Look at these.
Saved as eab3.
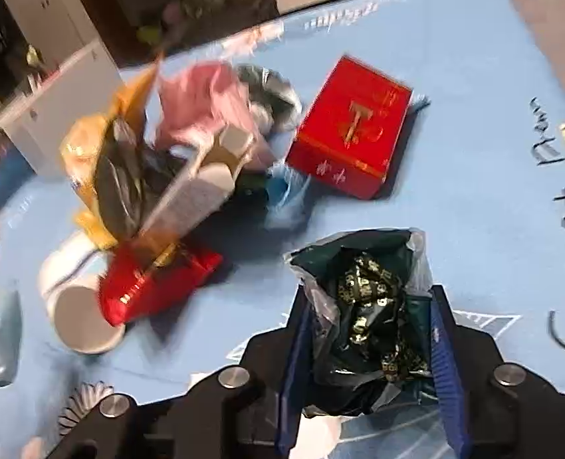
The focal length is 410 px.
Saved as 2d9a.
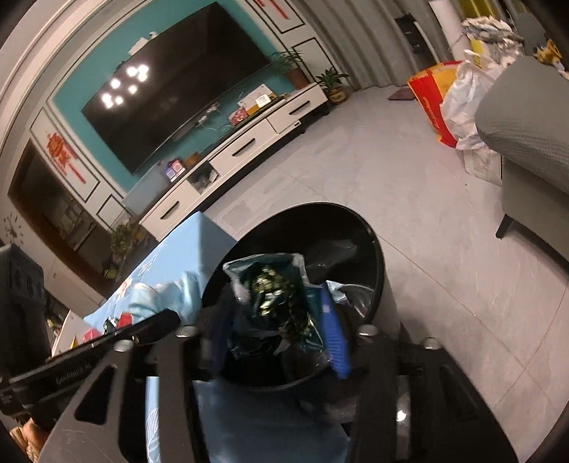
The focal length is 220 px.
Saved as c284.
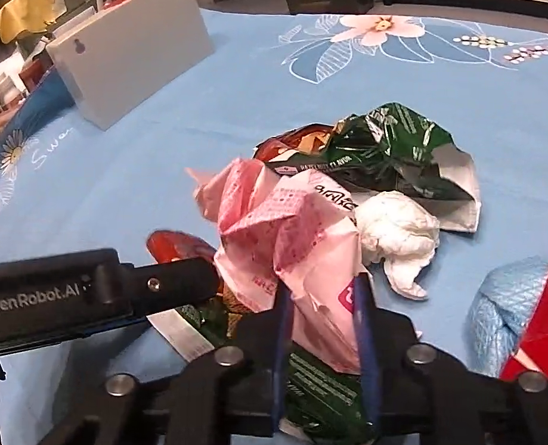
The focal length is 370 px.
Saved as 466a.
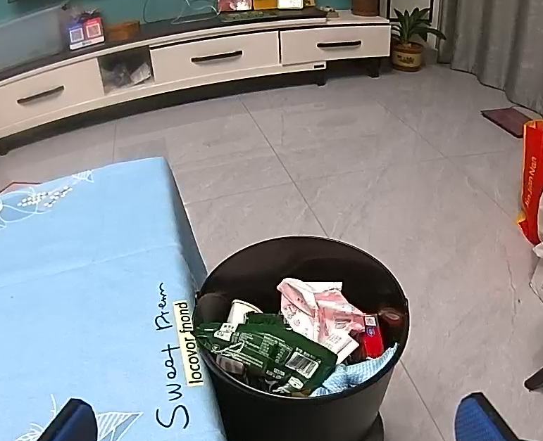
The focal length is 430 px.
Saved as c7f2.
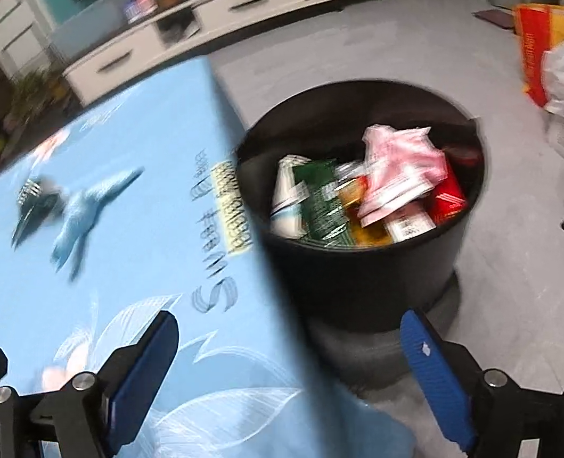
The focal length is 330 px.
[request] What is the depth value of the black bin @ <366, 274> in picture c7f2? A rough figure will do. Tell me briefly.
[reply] I'd say 22 cm.
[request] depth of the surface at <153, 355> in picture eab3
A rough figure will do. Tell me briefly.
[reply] I'd say 23 cm.
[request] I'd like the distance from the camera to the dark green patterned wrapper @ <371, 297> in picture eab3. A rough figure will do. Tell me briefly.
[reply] Depth: 11 cm.
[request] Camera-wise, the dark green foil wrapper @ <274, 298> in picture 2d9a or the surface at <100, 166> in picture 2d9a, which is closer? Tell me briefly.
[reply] The dark green foil wrapper @ <274, 298> in picture 2d9a sits closer.
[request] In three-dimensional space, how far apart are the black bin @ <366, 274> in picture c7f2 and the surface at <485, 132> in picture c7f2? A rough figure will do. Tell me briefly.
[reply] Approximately 84 cm.
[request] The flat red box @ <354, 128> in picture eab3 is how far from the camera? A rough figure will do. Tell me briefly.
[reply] I'd estimate 23 cm.
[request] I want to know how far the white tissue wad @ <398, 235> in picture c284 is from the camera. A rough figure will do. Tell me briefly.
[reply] Maybe 15 cm.
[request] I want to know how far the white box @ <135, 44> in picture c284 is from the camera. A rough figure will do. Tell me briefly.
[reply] It's about 36 cm away.
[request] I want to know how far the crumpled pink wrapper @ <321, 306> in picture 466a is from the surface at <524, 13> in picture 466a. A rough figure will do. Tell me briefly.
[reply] approx 217 cm
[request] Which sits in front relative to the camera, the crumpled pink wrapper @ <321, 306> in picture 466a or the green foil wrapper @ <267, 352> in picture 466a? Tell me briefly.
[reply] The green foil wrapper is nearer the lens.
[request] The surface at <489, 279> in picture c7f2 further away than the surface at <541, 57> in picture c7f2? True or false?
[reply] False.
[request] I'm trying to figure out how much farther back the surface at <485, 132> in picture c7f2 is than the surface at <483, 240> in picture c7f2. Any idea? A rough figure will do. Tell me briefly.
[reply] 18 cm behind.
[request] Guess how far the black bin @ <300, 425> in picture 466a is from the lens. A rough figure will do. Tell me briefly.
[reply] Depth: 37 cm.
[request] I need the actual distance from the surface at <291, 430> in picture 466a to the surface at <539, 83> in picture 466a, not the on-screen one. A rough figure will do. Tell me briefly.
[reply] Straight line: 220 cm.
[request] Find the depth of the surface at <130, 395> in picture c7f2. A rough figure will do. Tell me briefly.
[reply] Close to 7 cm.
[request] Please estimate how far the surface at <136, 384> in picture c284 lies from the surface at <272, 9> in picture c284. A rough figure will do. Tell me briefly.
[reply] Just about 229 cm.
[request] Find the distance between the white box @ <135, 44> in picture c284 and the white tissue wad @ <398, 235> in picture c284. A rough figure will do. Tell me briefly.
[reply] Approximately 36 cm.
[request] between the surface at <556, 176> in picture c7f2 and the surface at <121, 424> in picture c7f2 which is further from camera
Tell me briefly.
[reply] The surface at <556, 176> in picture c7f2 is further.
